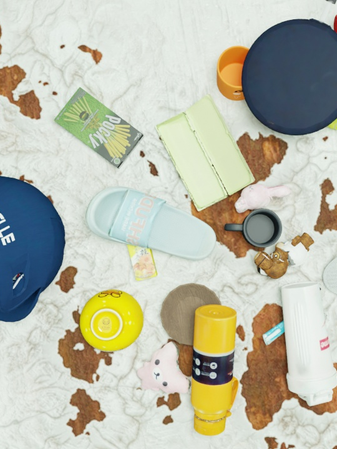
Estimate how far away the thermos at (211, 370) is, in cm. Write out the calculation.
Opposite edges: (215, 305), (214, 434)
Real size across the view: about 23.9 cm
Apparent size = sqrt((215 - 214)^2 + (434 - 305)^2) = 129 px
Focal length: about 570 px
Depth = focal length * real size / apparent size = 570 * 23.9 / 129 = 105.6 cm
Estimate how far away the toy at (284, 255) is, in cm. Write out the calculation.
Opposite edges: (256, 267), (313, 242)
Real size across the view: about 11.8 cm
Apparent size = sqrt((313 - 256)^2 + (267 - 242)^2) = 62 px
Depth = focal length * real size / apparent size = 570 * 11.8 / 62 = 108.5 cm
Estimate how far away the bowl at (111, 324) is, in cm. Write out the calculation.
Opposite edges: (79, 320), (143, 320)
Real size across the view: about 11.8 cm
Apparent size = 143 - 79 = 64 px
Depth = focal length * real size / apparent size = 570 * 11.8 / 64 = 105.1 cm
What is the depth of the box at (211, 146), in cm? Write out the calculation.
Opposite edges: (182, 112), (227, 196)
Real size across the view: about 18.2 cm
Apparent size = sqrt((227 - 182)^2 + (196 - 112)^2) = 95 px
Depth = focal length * real size / apparent size = 570 * 18.2 / 95 = 109.2 cm
